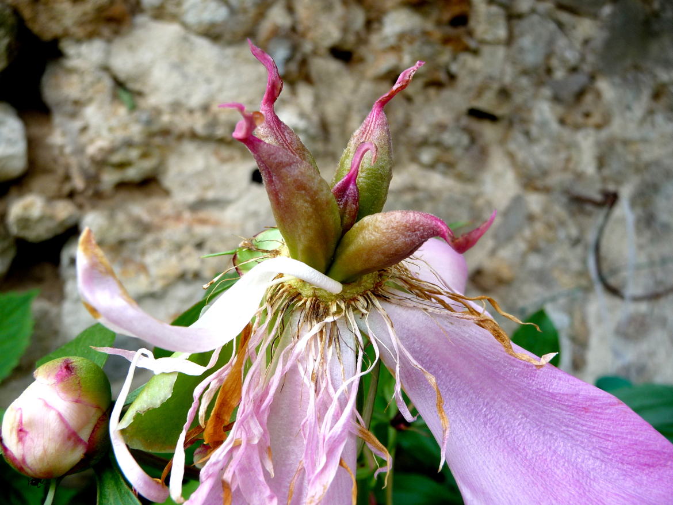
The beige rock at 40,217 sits 31.9 cm from the camera.
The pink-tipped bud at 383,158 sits 14.3 cm from the camera.
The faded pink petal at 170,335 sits 11.8 cm from the camera.
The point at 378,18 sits 38.6 cm from the camera.
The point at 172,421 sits 13.9 cm from the camera.
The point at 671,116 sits 45.7 cm from the camera.
